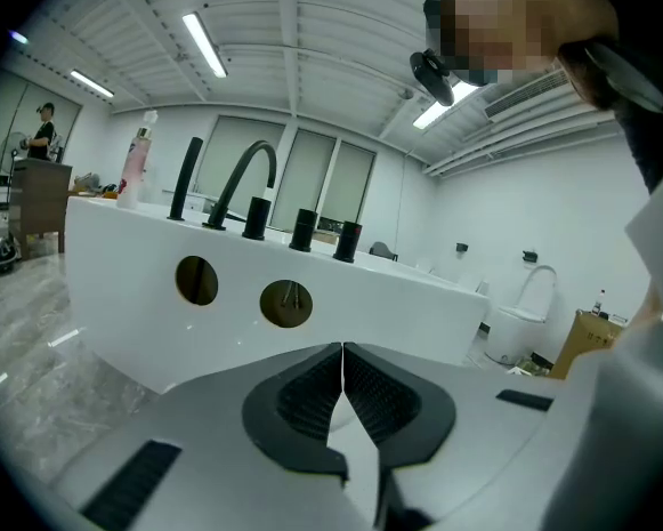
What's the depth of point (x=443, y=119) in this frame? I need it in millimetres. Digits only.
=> 1830
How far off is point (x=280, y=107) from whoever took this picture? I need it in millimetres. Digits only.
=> 2455
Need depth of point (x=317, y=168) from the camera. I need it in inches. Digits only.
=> 121.6
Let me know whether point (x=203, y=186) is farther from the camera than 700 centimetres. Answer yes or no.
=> no
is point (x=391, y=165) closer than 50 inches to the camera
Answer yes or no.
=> no
